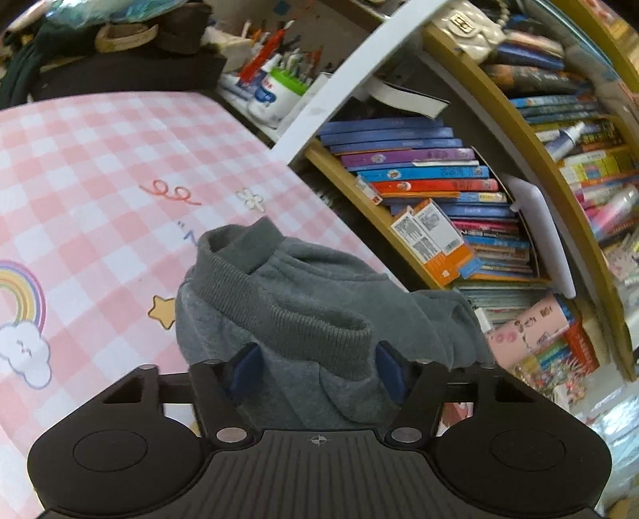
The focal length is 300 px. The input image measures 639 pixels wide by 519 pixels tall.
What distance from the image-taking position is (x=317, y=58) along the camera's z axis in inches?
20.98

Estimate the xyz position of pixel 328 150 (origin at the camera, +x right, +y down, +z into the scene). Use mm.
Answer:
(15, -229, 511)

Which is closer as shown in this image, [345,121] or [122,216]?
[122,216]

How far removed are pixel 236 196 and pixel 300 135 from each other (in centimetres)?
17.9

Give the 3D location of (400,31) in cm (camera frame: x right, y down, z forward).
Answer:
(11.3, -34.5, 30.5)

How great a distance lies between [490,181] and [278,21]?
21.77 inches

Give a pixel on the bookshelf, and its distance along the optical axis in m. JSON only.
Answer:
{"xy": [439, 192], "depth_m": 0.477}

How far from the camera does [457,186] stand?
0.465 meters

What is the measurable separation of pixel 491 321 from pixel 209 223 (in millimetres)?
511

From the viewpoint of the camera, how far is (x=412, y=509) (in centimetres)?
3.8

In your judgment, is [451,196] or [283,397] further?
[451,196]

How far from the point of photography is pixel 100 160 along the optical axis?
0.675ft

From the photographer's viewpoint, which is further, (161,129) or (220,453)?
(161,129)

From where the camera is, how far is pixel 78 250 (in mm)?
156

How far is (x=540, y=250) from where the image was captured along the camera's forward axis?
1.413ft

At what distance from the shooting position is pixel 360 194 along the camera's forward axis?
478mm

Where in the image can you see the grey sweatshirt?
[320, 303]

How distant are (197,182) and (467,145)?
1.458 ft

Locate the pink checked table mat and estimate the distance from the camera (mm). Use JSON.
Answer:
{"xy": [80, 167], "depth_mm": 186}

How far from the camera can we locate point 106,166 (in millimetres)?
208
